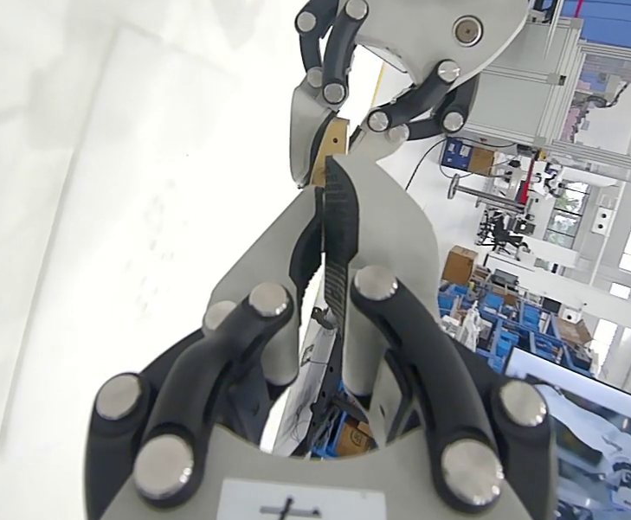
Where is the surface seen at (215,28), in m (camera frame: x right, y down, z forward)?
(-0.075, -0.173, 0.285)

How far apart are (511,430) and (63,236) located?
27.1cm

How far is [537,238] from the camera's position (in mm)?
6789

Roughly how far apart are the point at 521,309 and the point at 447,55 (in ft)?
23.29

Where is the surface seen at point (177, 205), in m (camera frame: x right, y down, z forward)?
(-0.109, -0.043, 0.327)

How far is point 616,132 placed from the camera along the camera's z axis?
10.472 ft

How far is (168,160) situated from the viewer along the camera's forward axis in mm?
301

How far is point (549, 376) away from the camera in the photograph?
2.05 meters

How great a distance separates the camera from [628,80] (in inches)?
112.02

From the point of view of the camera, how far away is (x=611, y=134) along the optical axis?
10.556 ft

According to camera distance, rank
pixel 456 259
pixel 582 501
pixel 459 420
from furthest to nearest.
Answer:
1. pixel 456 259
2. pixel 582 501
3. pixel 459 420

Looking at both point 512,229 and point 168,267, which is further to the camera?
point 512,229

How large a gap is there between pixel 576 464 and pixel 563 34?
2.70m

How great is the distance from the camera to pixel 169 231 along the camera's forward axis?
0.33m

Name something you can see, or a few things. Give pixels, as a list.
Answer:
- lock (329, 140)

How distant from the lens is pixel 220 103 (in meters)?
0.32

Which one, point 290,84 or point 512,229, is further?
point 512,229

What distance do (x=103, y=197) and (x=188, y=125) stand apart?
8.3 centimetres
